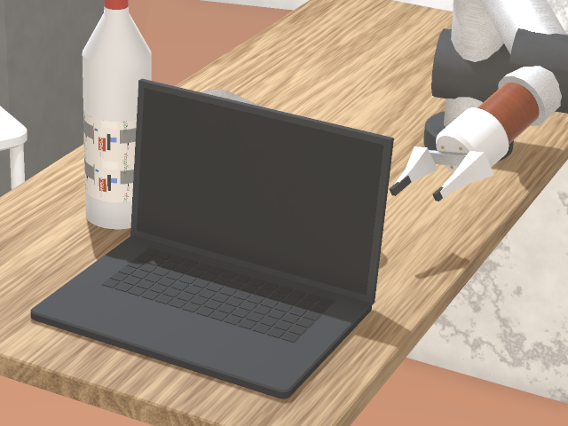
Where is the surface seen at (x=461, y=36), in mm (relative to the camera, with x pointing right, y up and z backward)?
(254, 253, -2197)

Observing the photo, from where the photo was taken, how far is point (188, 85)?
249.1 cm

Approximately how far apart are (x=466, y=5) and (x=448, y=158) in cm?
31.7

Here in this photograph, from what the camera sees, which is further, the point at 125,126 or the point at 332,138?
the point at 125,126

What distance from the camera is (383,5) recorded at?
288.8 cm

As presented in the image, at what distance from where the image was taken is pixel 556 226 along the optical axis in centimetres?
295.3

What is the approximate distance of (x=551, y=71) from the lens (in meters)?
1.980

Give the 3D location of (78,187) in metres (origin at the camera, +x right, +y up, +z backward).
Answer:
(-0.287, 0.035, -2.135)

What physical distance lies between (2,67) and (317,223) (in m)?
1.801

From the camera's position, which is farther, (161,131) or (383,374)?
(161,131)

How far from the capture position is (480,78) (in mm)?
2207

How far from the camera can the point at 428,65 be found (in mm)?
2617

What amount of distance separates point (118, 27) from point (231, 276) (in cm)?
34.4

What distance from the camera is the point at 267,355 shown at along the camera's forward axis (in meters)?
1.738

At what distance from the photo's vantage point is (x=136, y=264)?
6.288ft

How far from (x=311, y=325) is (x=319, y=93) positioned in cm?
75.5

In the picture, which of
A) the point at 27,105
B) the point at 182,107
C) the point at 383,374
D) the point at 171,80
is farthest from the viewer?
the point at 171,80
